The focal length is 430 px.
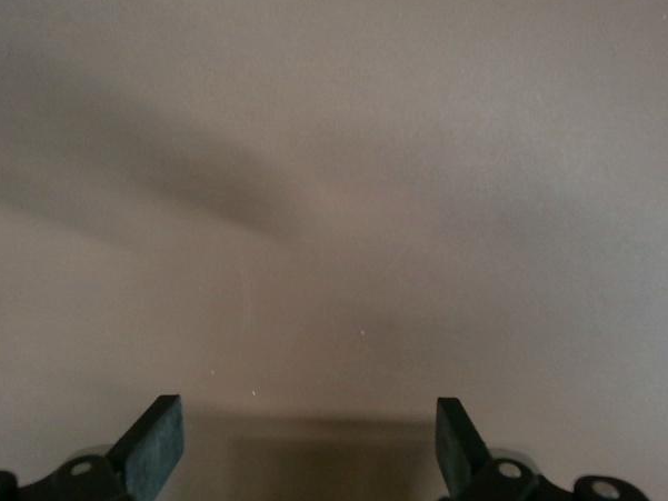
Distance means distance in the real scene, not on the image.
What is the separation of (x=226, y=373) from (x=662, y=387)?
1.176ft

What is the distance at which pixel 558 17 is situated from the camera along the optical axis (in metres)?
0.231

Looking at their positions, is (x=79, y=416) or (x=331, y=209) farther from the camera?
(x=79, y=416)

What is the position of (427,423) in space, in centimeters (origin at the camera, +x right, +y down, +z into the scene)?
(7.7, 14.3, 35.1)

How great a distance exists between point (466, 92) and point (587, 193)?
108 mm

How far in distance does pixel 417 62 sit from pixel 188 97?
4.93 inches

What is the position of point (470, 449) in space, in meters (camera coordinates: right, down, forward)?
(0.037, 0.054, 0.116)

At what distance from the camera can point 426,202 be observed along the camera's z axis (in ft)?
0.884

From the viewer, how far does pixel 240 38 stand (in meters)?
0.223

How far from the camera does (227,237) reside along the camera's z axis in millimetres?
268

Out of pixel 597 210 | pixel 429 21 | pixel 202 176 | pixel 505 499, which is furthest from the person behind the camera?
pixel 597 210

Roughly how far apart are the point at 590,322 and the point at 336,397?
20.1 cm

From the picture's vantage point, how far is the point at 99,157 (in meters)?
0.242

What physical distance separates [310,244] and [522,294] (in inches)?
6.15

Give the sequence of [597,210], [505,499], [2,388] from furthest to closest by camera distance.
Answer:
[2,388], [597,210], [505,499]

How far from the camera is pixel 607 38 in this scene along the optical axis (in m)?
0.237

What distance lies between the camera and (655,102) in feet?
0.833

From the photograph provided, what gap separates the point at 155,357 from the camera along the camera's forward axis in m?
0.301

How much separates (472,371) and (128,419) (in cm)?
26.6

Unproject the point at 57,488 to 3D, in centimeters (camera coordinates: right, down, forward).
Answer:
(-6.3, 5.4, 9.7)

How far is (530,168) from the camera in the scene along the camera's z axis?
0.265 meters

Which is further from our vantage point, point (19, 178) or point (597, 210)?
point (597, 210)

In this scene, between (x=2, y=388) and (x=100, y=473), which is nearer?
(x=100, y=473)
